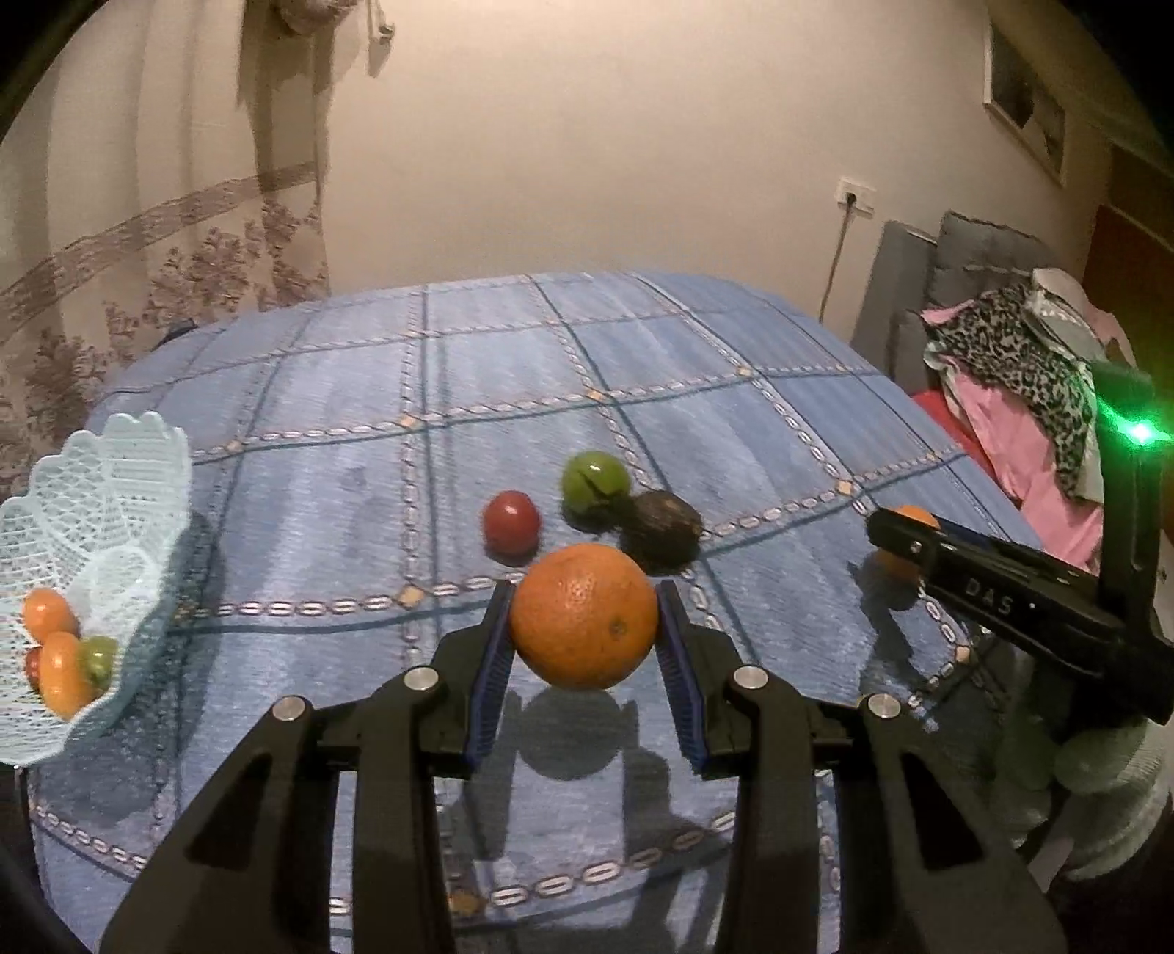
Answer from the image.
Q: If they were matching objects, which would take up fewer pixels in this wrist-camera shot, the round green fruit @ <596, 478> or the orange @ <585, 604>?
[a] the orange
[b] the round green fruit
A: b
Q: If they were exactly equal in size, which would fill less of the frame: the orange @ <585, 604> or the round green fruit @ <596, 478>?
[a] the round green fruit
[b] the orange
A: a
